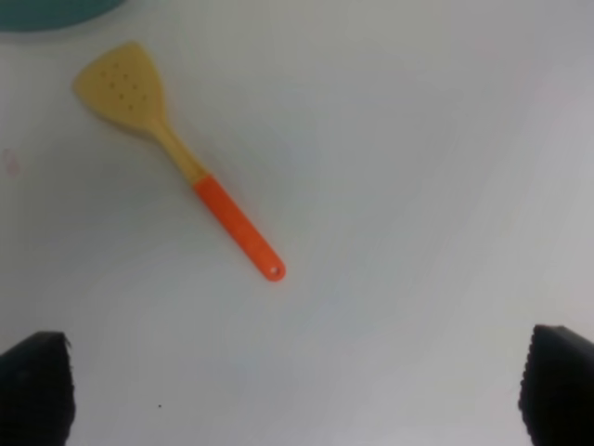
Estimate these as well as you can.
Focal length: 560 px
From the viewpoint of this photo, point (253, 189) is 35.0 cm away.
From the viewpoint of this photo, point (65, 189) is 33.9 cm away.
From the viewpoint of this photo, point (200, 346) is 33.0 cm away.
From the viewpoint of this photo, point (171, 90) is 35.6 cm away.
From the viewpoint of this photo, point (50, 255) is 33.1 cm away.
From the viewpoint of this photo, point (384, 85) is 37.1 cm away.
